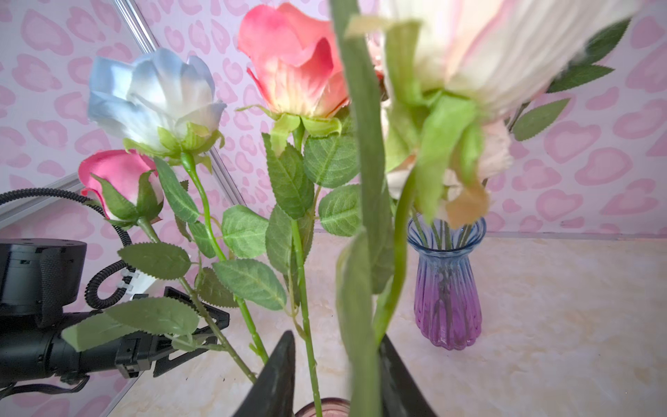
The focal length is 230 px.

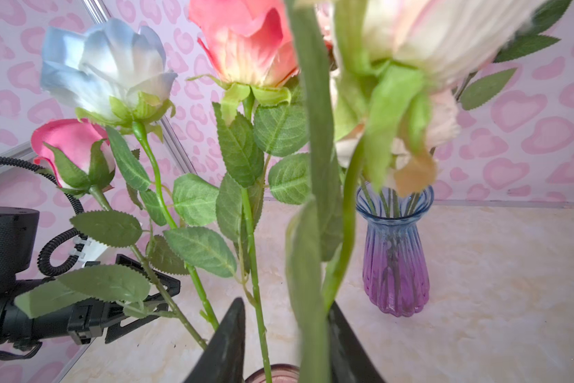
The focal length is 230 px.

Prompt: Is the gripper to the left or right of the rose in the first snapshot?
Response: Right

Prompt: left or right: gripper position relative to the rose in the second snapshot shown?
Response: Right

